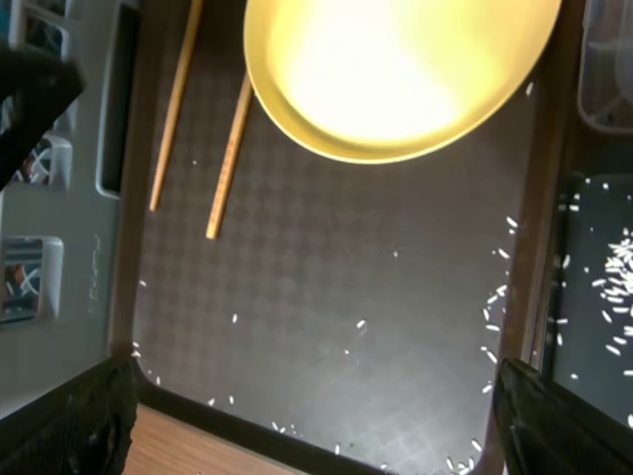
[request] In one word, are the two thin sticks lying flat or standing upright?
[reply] Flat
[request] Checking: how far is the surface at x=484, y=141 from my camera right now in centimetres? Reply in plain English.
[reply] Measured from the camera, the surface at x=484, y=141 is 24.2 centimeters away.
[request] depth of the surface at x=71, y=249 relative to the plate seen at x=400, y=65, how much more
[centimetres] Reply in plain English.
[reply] In this image, the surface at x=71, y=249 is behind the plate seen at x=400, y=65 by roughly 5.4 centimeters.
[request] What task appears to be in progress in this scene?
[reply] The task appears to involve gathering or transferring small, rice-like grains.
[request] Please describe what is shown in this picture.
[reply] A yellow bowl and two thin wooden sticks are in a dark brown tray strewn with small white grains, with a grey basket to the left and a black tray holding more grains to the right.
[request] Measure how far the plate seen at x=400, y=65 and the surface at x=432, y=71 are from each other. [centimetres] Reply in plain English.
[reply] The distance from the plate seen at x=400, y=65 to the surface at x=432, y=71 is 2.0 centimeters.
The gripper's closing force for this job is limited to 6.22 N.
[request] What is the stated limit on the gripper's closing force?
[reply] The closing force is limited to 6.22 N.
